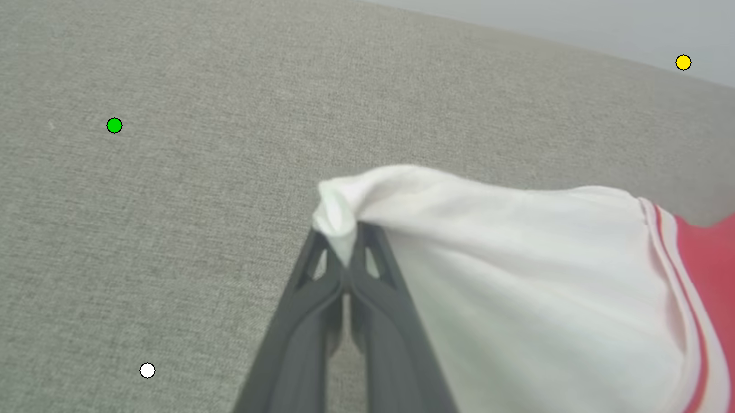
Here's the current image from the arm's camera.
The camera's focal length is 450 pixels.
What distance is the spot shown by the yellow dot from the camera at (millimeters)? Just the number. 630
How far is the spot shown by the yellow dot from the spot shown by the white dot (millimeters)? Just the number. 765
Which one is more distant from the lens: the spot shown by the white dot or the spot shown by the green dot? spot shown by the green dot
